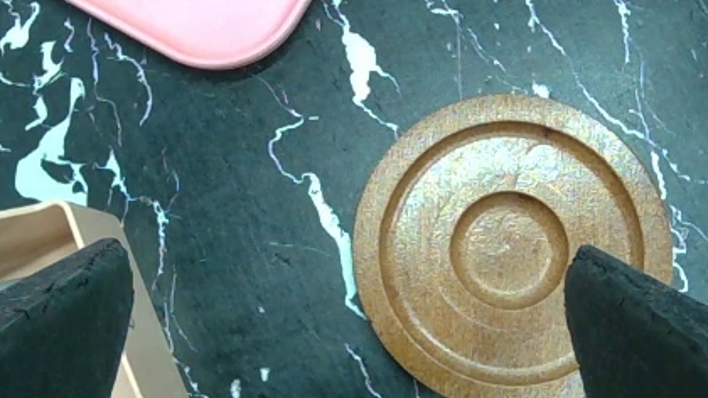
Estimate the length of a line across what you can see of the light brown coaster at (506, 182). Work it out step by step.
True size: about 10.8 cm
Edges: (411, 372), (597, 123)
Size in the image = sqrt((597 - 411)^2 + (372 - 123)^2) = 311 px
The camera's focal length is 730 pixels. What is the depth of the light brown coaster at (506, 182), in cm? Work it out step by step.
Distance from the camera = focal length * true size / size in the image = 730 * 10.8 / 311 = 25.4 cm
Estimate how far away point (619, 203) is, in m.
0.252
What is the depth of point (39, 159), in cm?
27.8
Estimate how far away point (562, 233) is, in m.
0.255
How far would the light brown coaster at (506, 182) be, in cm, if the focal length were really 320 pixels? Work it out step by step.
Distance from the camera = focal length * true size / size in the image = 320 * 10.8 / 311 = 11.1 cm
